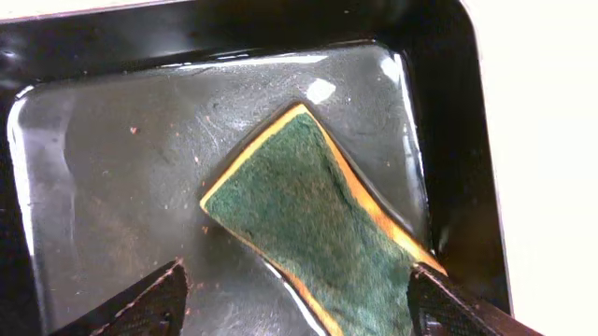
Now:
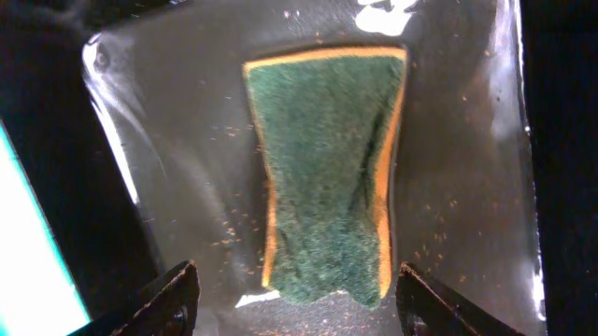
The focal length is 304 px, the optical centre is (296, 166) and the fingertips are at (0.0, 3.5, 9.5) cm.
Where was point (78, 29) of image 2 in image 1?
[6, 85]
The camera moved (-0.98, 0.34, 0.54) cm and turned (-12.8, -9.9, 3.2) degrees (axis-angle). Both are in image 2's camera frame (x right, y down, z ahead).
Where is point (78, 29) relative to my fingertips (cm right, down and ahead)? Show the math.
Match in image 1: (6, 85)
Lens distortion: small
Without the rotation = (6, 85) rotated by (12.8, 9.9, -3.2) degrees = (71, 38)
Disparity in y = 38 − 29 = 9 px, too small to triangulate
Depth ≈ 12.1 cm
Right of the camera = (x − centre x) × depth ÷ focal length = (78 − 296) × 12.1 ÷ 304 = -8.7 cm
Down from the camera = (y − centre y) × depth ÷ focal length = (29 − 166) × 12.1 ÷ 304 = -5.5 cm
Offset = (right, down, depth) − fingertips = (-8.7, -5.5, 12.1) − (0.0, 3.5, 9.5) = (-8.7, -9.0, 2.6) cm
Would closing now pinch that exact spot? no
